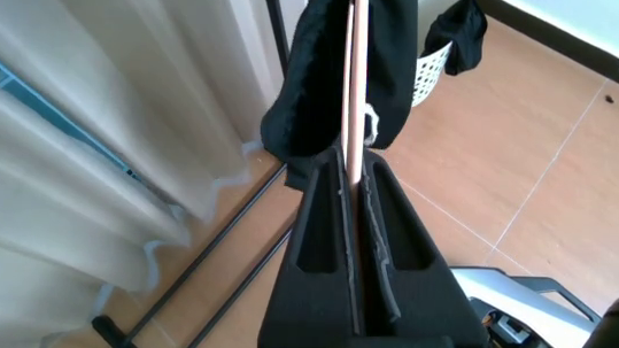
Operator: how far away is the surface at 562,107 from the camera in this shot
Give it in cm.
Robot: I'd estimate 131.9 centimeters.
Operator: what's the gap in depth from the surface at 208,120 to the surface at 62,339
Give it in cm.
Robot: My estimate is 17.2 centimeters.
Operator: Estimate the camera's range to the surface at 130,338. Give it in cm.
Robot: That's 115.6 centimeters.
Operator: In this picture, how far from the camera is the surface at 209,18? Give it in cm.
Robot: 84.0 centimeters, roughly.
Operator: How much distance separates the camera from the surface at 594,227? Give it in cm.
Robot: The depth is 111.8 centimeters.
